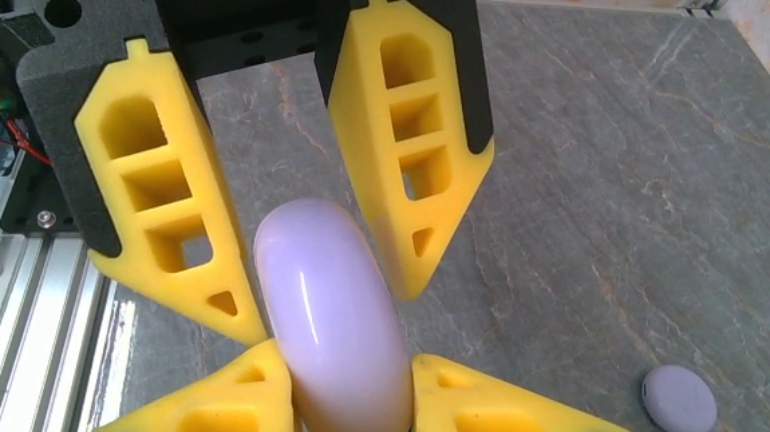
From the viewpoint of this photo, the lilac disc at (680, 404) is 0.366 m away.
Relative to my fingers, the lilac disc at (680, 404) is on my right.
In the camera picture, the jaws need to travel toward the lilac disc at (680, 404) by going down.
